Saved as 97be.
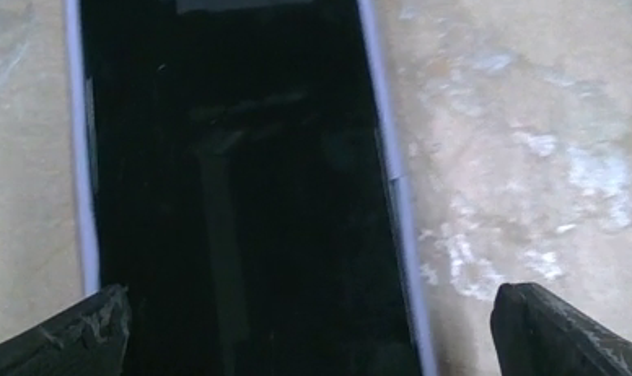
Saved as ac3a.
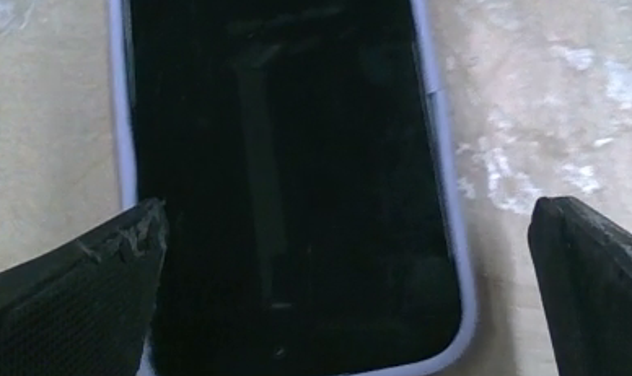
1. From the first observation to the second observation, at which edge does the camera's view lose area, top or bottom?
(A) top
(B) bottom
(A) top
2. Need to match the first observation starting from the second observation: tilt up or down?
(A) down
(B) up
(B) up
